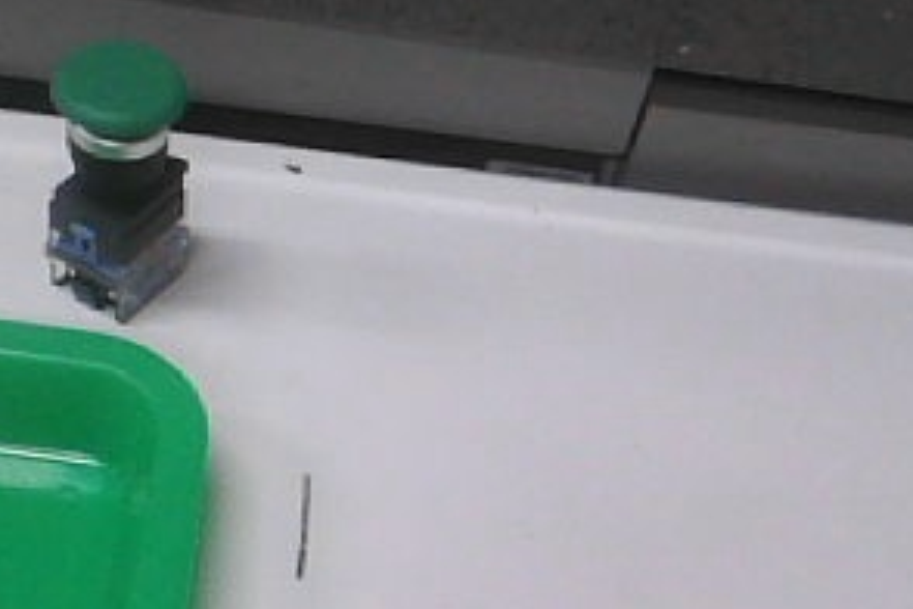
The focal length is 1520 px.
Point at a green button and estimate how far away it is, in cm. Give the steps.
Pixel: (119, 88)
Endpoints: (54, 90), (187, 90)
Size in pixels = 187 - 54 = 133 px
Real size: about 3.7 cm
Distance = focal length * real size / size in pixels = 1520 * 3.7 / 133 = 42.3 cm
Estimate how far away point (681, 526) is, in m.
0.458
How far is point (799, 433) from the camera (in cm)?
48.7
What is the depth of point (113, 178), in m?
0.442
